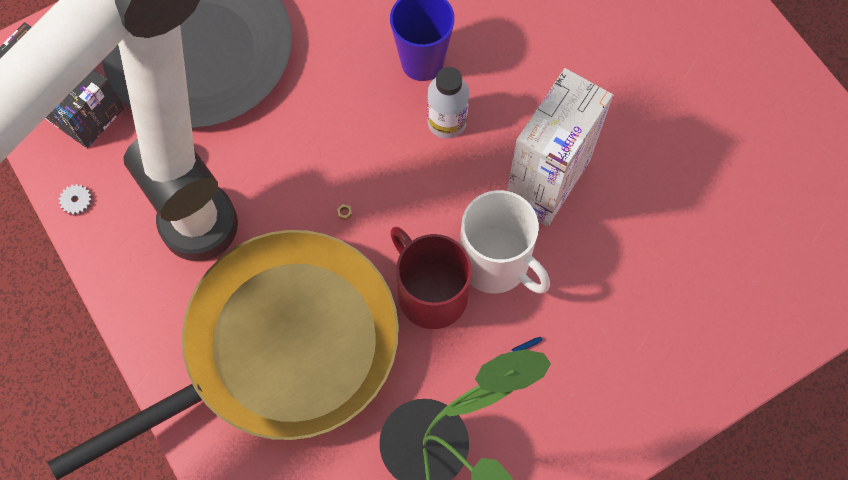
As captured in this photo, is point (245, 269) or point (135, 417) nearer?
point (135, 417)

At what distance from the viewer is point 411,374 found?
4.007ft

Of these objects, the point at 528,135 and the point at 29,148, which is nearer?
the point at 528,135

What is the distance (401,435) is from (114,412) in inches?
41.82

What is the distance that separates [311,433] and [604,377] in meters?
0.336

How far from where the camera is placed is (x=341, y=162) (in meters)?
1.311

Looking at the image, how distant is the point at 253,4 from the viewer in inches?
54.06

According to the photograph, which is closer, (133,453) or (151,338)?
(151,338)

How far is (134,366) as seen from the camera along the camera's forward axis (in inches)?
48.21

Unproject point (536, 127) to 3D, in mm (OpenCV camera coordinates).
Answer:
(118, -118, 1132)

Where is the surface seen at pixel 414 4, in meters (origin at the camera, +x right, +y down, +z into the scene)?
(-0.011, -0.282, 1.289)

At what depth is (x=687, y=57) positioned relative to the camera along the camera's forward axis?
1.360 m

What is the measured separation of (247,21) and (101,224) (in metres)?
0.318

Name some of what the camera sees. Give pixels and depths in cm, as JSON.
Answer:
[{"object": "gear", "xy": [72, 195], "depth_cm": 128.7}, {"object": "mug", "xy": [501, 238], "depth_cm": 127.3}]

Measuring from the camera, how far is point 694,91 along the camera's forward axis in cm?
134.4

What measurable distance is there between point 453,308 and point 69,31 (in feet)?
1.742

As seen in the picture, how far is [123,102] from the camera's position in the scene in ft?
4.392

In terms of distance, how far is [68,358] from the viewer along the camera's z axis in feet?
6.717
